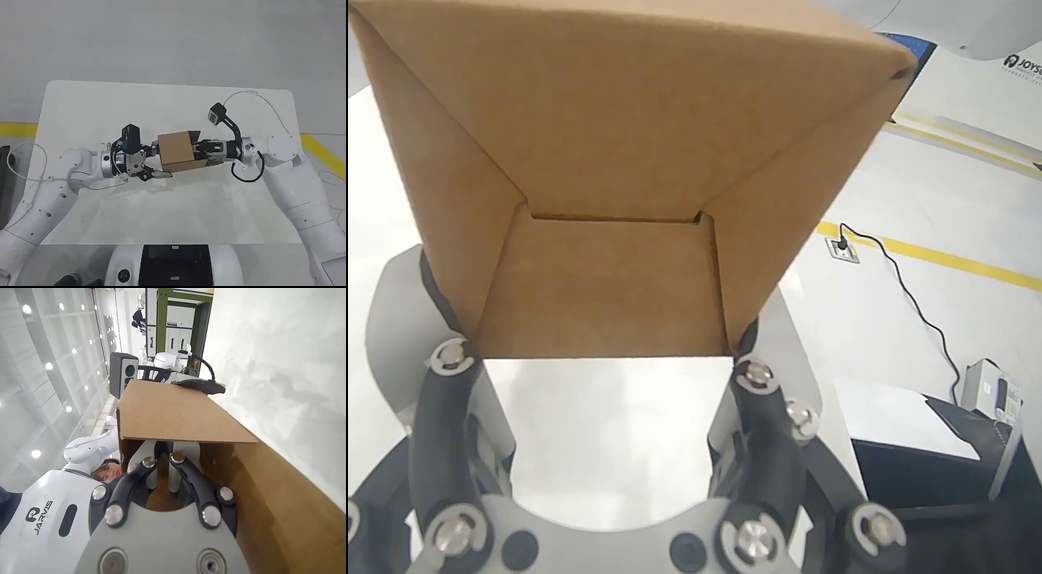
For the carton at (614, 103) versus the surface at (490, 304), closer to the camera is the carton at (614, 103).
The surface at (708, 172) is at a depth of 8 centimetres.
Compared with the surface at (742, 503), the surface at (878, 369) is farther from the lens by 130 centimetres.
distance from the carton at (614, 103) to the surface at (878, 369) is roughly 146 centimetres
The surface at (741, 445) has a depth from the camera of 9 centimetres.
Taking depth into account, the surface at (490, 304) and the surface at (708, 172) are 6 centimetres apart.
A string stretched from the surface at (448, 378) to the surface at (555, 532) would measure 4 centimetres.
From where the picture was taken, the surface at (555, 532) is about 6 centimetres away.
